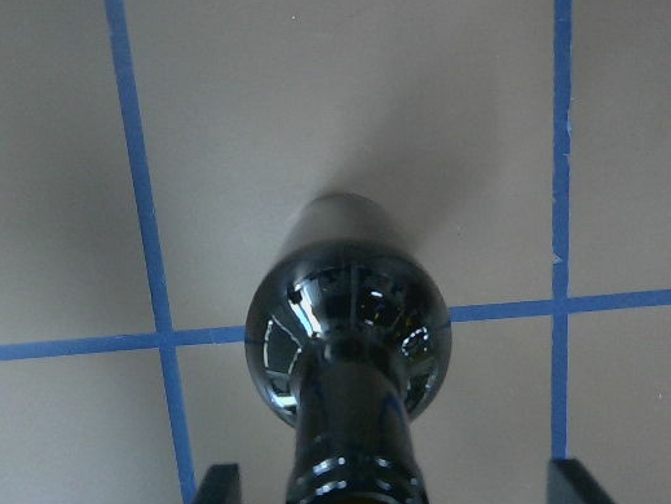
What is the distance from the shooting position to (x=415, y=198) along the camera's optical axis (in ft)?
1.14

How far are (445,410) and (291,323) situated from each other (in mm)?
224

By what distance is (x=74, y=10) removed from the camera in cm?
32.6

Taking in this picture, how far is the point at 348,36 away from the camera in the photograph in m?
0.33

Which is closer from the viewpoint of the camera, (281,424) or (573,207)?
(573,207)

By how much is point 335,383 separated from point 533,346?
250 mm

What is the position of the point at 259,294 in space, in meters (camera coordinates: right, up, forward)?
(-0.025, -0.014, 0.201)

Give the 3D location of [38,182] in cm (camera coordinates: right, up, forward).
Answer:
(-17.0, 4.0, 34.7)

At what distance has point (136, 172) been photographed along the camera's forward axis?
13.59 inches

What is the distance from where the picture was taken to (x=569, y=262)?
35.4cm

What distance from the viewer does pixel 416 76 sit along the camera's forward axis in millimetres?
331

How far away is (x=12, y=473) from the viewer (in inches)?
15.35

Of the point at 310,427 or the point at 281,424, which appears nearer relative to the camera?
the point at 310,427

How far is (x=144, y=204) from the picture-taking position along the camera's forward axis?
1.146ft

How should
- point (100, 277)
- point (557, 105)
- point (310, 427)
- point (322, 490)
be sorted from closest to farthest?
point (322, 490)
point (310, 427)
point (557, 105)
point (100, 277)

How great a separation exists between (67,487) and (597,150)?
0.39 m

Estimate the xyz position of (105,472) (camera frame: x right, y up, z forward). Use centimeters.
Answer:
(-14.9, -14.3, 38.9)

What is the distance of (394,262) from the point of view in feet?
0.64

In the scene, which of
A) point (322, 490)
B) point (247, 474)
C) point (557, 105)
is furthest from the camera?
point (247, 474)

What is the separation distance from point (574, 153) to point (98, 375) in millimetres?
315

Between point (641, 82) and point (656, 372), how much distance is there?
178mm

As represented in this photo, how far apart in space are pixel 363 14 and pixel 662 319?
0.26 m

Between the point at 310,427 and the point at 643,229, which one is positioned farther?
the point at 643,229
